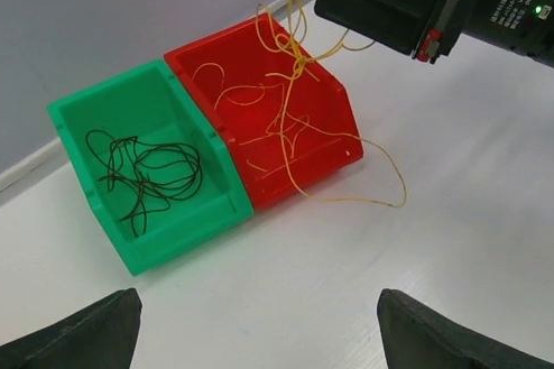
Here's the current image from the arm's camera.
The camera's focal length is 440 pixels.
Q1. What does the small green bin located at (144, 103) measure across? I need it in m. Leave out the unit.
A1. 0.119

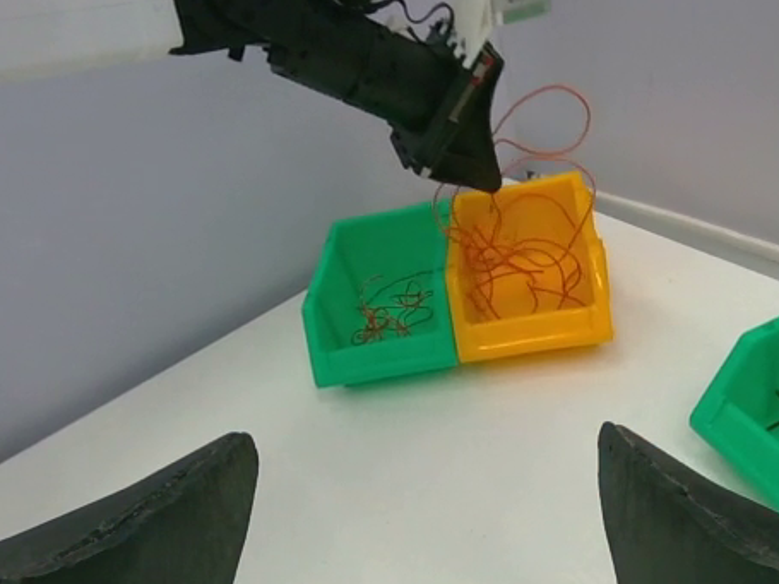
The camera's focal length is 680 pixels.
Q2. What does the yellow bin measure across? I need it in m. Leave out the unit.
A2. 0.121

